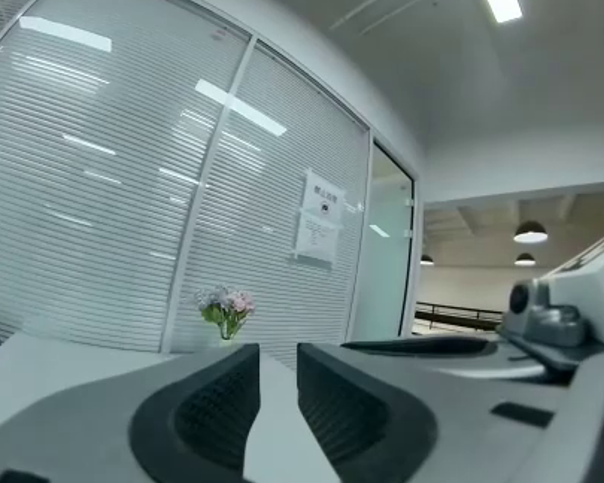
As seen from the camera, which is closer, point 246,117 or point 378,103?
point 246,117

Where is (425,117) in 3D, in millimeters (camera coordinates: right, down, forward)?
(1592, -1535, 2440)

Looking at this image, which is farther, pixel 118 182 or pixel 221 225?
pixel 221 225

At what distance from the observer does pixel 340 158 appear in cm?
140.7

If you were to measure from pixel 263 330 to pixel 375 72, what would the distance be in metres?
2.389

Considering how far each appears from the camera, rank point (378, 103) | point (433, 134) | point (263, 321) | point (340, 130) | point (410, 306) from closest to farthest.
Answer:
1. point (263, 321)
2. point (340, 130)
3. point (378, 103)
4. point (410, 306)
5. point (433, 134)

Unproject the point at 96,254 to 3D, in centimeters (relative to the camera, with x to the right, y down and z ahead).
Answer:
(-68.7, 5.1, 57.0)

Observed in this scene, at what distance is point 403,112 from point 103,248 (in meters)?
2.738

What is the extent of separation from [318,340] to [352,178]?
1.057 meters

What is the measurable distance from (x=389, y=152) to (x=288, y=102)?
3.745ft

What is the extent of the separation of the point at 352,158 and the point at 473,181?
1388 mm

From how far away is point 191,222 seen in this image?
2.608 ft

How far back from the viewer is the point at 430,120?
2395mm

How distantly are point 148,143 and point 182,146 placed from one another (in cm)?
13.6

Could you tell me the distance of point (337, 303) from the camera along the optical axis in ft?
4.443

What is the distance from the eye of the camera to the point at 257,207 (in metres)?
1.001

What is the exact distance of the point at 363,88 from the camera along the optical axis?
64.82 inches

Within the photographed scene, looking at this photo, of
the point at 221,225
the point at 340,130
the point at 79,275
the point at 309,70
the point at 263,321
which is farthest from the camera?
the point at 340,130

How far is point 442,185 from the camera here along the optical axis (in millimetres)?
2144

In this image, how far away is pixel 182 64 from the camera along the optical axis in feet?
2.432

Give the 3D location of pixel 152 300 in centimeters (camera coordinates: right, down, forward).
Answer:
(-54.0, 22.4, 70.1)

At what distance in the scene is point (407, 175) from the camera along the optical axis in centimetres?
217.9

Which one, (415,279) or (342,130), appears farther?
(415,279)
